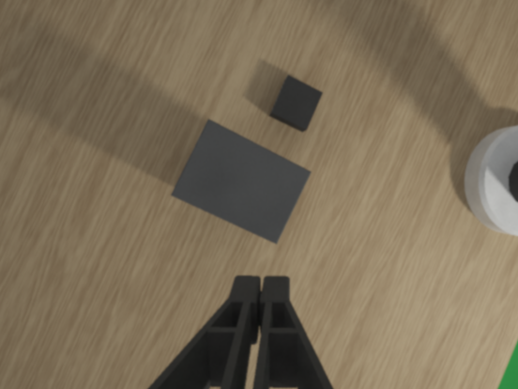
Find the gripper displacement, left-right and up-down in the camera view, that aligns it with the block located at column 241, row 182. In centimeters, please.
left by 1.8 cm; up by 1.7 cm
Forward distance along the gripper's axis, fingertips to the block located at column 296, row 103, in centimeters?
16.0 cm
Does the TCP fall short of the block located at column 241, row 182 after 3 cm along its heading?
yes
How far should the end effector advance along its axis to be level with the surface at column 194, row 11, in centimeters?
17.6 cm
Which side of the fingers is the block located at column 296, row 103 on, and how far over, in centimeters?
right by 1.2 cm
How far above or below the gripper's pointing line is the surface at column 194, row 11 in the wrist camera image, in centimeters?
up by 11.7 cm
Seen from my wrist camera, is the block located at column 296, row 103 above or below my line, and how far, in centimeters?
up by 5.6 cm
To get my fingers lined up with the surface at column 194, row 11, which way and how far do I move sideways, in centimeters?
left by 5.9 cm
